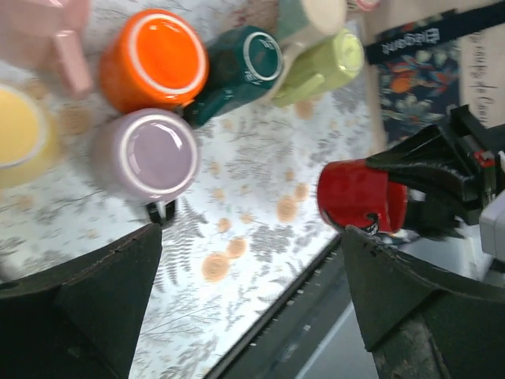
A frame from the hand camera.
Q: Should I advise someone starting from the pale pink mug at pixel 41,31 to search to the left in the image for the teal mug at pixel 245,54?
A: No.
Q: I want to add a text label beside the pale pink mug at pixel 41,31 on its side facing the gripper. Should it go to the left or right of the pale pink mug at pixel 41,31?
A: Right.
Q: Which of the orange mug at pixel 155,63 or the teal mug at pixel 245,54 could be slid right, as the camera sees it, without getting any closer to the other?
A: The teal mug.
